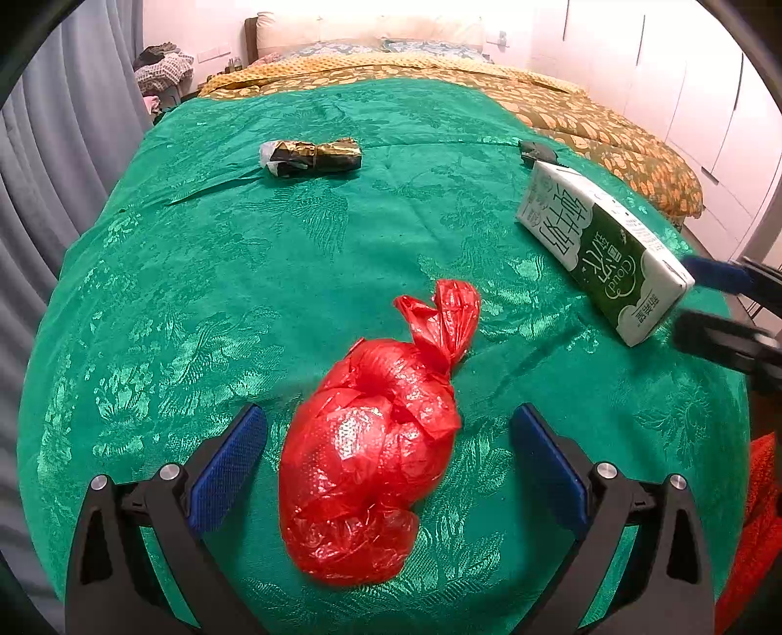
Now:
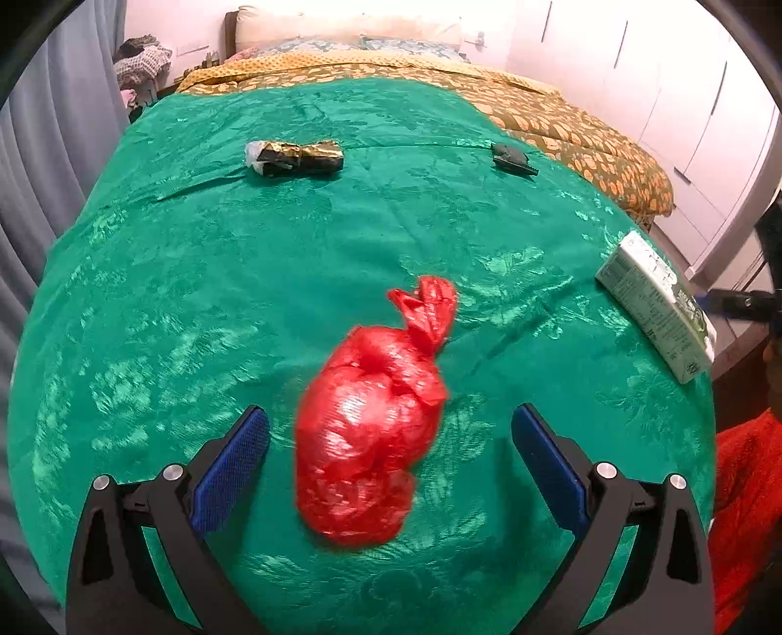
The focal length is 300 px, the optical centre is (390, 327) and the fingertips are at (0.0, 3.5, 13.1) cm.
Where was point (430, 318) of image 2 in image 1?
[447, 328]
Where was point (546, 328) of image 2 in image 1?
[581, 341]
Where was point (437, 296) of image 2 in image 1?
[456, 302]
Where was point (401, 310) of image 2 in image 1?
[409, 320]
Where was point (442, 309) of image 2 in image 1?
[461, 317]
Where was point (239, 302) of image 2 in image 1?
[244, 309]
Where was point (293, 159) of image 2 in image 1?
[308, 158]
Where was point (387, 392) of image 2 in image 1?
[386, 420]
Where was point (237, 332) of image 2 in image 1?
[239, 342]
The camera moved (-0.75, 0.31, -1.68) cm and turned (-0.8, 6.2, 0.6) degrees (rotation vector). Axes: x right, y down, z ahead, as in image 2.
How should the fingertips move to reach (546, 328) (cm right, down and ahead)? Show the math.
Match in image 1: (581, 341)
Lens distortion: too large to triangulate
Estimated depth: about 15.7 cm
Right of the camera: about 9.0 cm
Down from the camera: about 0.1 cm
Offset = (right, down, depth) - fingertips = (9.0, 0.1, 15.7) - (0.0, 3.5, 13.1) = (9.0, -3.4, 2.6) cm
Between the fingers? no
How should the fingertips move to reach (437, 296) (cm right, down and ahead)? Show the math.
Match in image 1: (456, 302)
Lens distortion: too large to triangulate
Estimated depth: about 14.5 cm
Right of the camera = (x - centre x) * depth / focal length = (437 - 390) * 14.5 / 300 = 2.3 cm
Down from the camera = (y - centre y) * depth / focal length = (296 - 327) * 14.5 / 300 = -1.5 cm
Offset = (right, down, depth) - fingertips = (2.3, -1.5, 14.5) - (0.0, 3.5, 13.1) = (2.3, -5.0, 1.4) cm
Between the fingers? no
